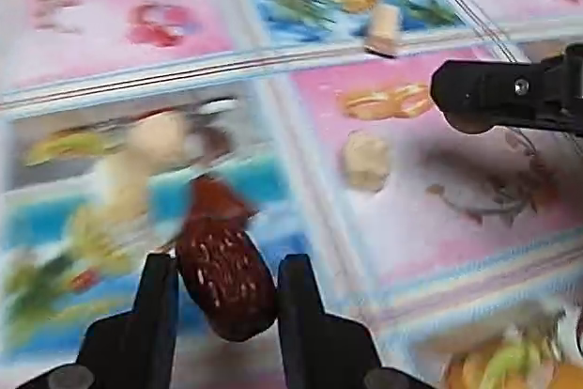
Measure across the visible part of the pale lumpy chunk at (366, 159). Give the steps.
Physical span ~ 2.6 cm
Opposite edges: (366, 132), (366, 191)
Span in pixels = 191 - 132 = 59 px
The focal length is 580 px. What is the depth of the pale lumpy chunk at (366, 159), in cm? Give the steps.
Distance from the camera = focal length * physical span / span in pixels = 580 * 2.6 / 59 = 25.6 cm
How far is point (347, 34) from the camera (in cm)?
31.6
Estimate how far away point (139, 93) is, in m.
0.283
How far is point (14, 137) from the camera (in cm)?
26.4
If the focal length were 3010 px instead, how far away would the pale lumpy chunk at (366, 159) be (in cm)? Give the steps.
Distance from the camera = focal length * physical span / span in pixels = 3010 * 2.6 / 59 = 132.6 cm
